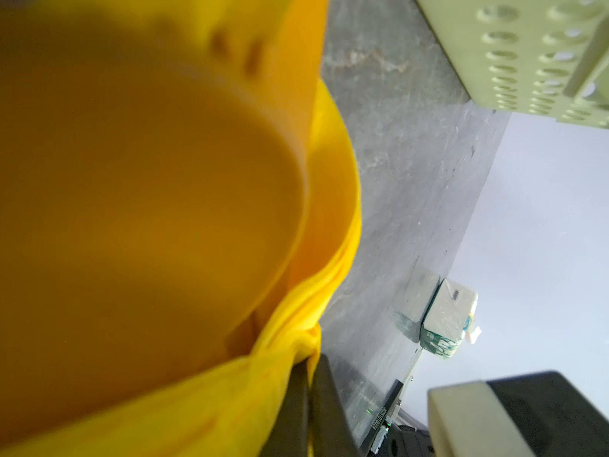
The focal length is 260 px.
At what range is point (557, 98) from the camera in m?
0.116

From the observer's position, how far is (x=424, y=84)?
0.105m

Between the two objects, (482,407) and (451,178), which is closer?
(482,407)

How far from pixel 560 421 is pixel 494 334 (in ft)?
1.950

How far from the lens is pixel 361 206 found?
0.099 m

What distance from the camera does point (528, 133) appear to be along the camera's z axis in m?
0.457

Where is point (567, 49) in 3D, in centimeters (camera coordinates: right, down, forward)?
(7.6, -4.9, 7.4)

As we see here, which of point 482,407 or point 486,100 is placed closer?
point 482,407

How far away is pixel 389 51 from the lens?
77mm

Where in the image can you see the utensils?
[132,197]

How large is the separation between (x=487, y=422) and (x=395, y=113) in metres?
0.100

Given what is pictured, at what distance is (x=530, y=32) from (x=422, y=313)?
377 mm

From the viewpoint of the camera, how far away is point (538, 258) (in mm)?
478

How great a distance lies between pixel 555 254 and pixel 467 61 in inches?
21.21

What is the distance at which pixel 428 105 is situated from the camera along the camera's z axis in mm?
116

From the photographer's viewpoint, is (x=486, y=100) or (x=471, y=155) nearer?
(x=486, y=100)

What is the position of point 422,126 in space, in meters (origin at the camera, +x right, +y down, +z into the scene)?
(0.055, -0.045, 0.120)

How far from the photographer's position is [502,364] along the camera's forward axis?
0.552 metres
